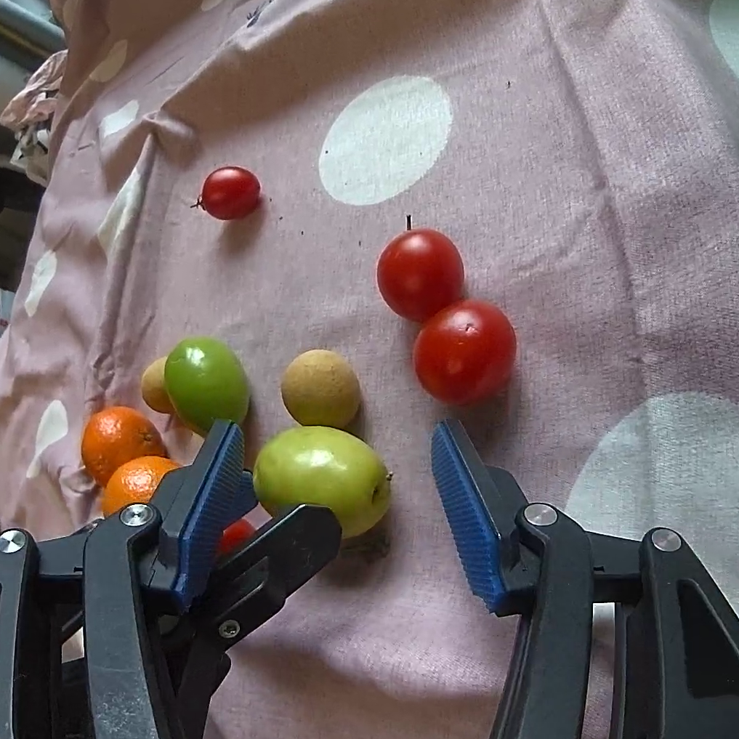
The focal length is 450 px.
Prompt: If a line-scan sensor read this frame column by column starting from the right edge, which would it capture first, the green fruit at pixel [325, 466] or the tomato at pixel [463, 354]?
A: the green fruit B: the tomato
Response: B

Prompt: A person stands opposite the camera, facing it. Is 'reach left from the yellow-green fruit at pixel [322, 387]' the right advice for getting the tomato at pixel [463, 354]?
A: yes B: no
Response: A

